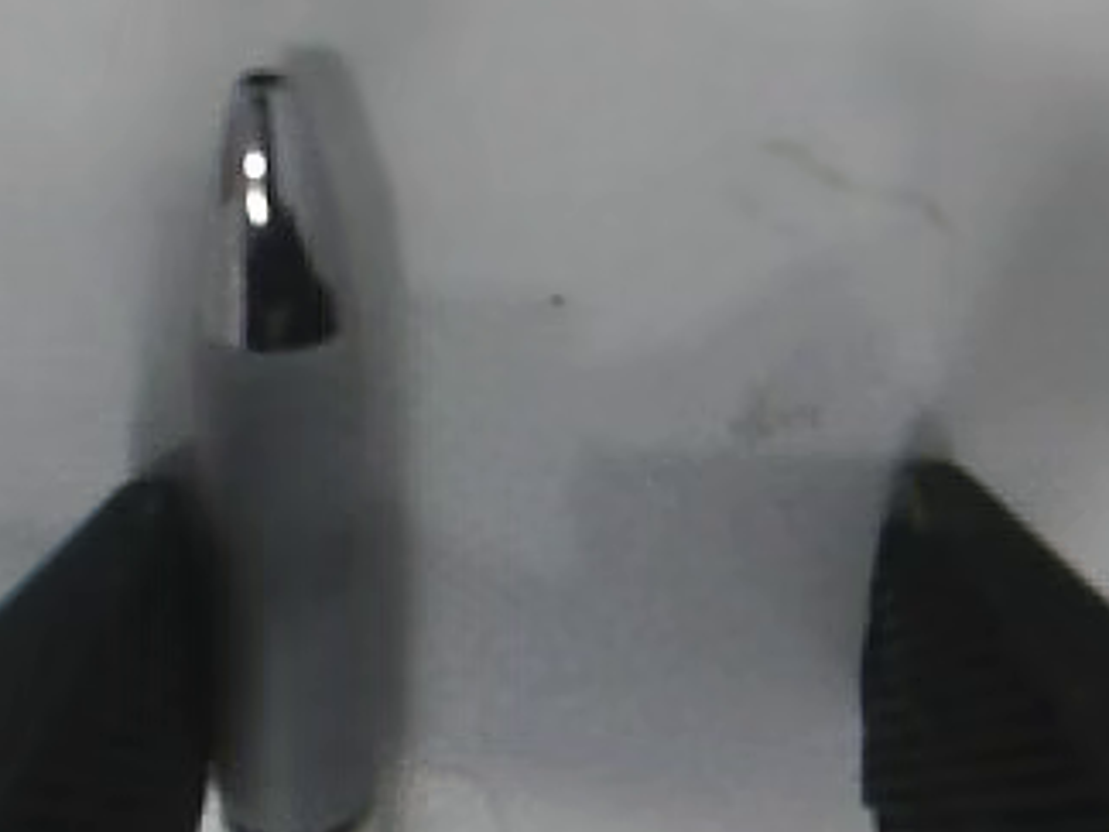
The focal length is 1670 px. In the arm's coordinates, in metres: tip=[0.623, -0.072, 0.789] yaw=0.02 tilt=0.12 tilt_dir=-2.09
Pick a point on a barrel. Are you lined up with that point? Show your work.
Barrel: at (289, 552)
Going straight down, the gripper lands at: (528, 526)
Error right in the picture ≈ -0.016 m
Error up in the picture ≈ 0.004 m
Picture right, in the arm's axes = (cos(yaw), sin(yaw)) = (cos(0.02), sin(0.02)) = (1.000, 0.020)
Picture up, in the arm's axes = (-sin(yaw), cos(yaw)) = (-0.020, 1.000)
Move = error right × picture right + error up × picture up = -0.016 × (1.000, 0.020) + 0.004 × (-0.020, 1.000) = (-0.016, 0.004) m
Goal = tip + move = (0.623, -0.072) + (-0.016, 0.004) = (0.607, -0.068) m
Length of the move = √((-0.016)² + 0.004²) = 0.016 m
Lined up (within 0.02 m)? 0.016 < 0.02, so yes
